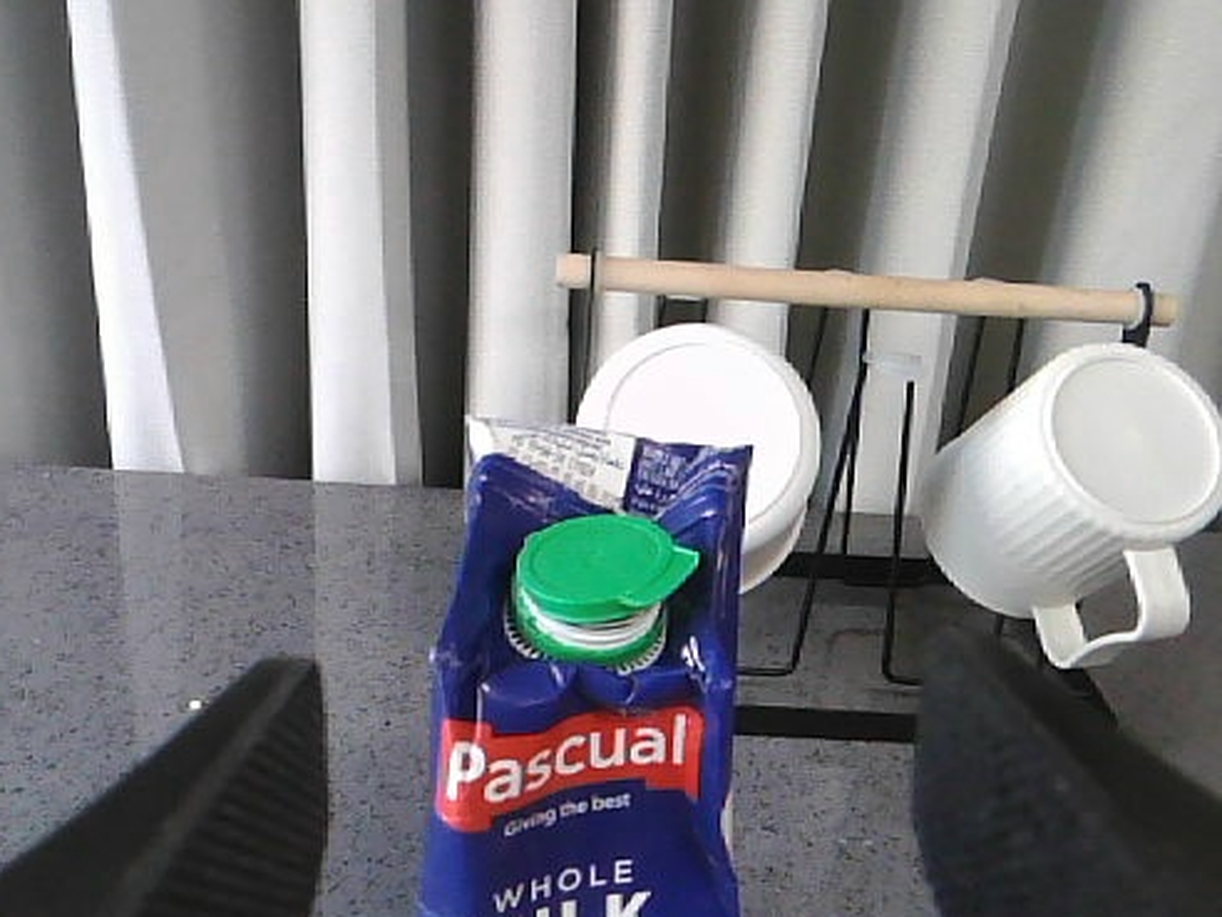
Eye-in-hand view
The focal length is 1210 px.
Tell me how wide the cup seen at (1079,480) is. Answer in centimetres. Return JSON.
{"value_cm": 11.6}
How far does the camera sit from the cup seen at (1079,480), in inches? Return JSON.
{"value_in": 16.5}
